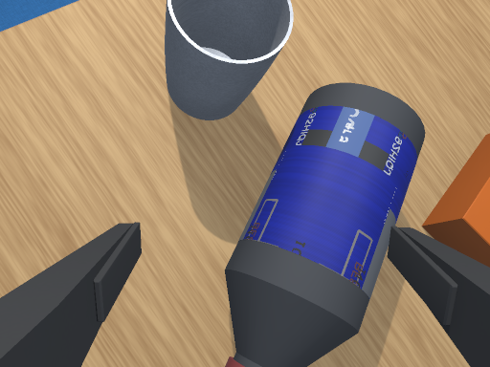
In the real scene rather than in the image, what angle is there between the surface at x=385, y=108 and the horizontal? approx. 7 deg
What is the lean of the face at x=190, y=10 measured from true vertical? approx. 3 deg
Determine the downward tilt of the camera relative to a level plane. approx. 70 deg
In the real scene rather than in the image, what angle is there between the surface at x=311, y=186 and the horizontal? approx. 36 deg
